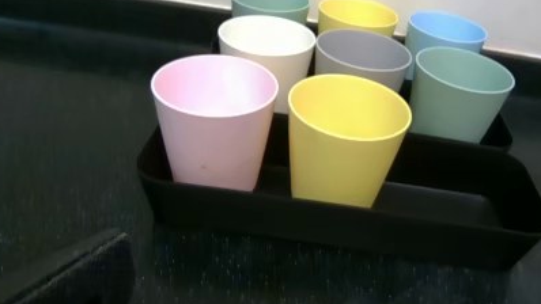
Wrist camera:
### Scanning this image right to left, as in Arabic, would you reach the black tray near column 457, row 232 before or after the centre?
before

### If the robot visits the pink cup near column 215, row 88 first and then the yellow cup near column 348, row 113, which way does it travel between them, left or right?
right

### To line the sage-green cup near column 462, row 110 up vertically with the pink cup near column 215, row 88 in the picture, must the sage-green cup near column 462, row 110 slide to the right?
no

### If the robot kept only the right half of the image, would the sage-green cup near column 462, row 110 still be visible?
yes

